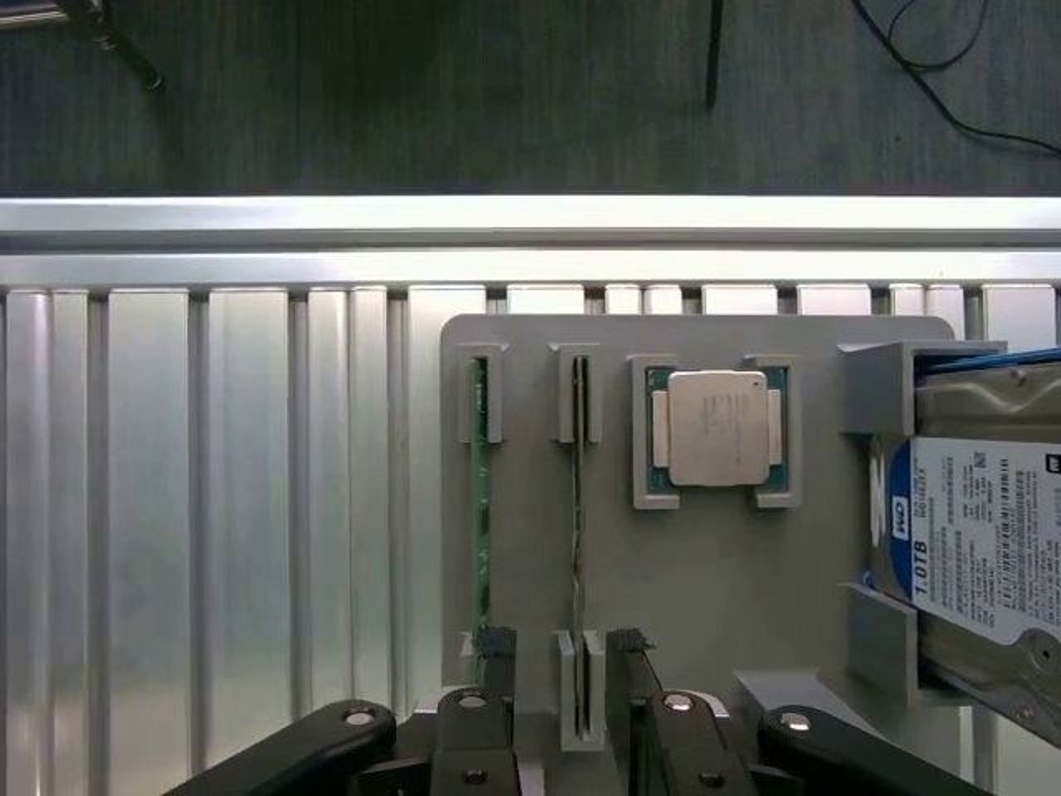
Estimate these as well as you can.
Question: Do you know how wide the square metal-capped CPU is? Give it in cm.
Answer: 3.8 cm

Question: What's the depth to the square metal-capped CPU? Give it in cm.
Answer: 24.4 cm

